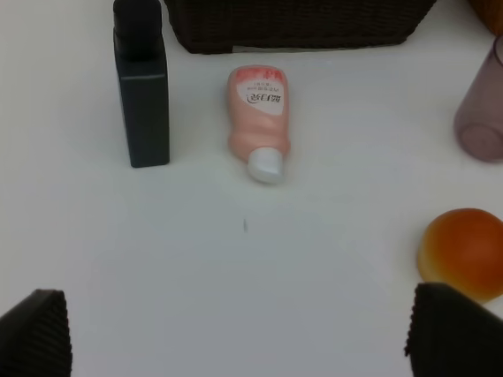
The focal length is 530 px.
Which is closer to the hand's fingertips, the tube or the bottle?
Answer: The bottle
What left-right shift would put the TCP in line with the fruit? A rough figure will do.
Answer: Right by 6 inches
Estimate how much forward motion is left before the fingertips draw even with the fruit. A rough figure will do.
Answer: Approximately 8 inches
